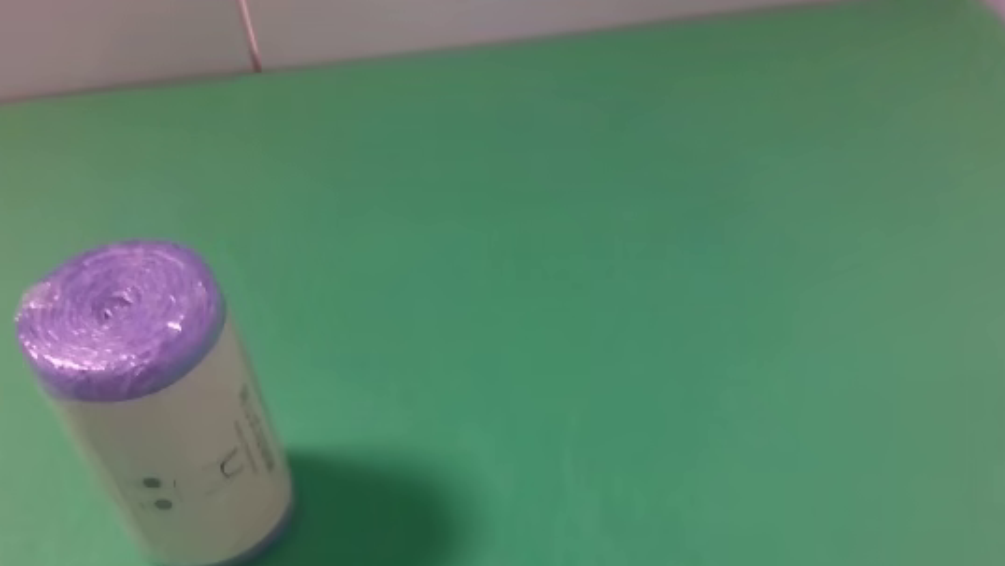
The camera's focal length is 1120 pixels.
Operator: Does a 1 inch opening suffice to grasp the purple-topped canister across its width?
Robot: no
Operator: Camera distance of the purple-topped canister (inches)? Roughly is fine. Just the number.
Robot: 14
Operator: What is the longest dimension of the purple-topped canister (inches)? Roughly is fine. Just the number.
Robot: 5
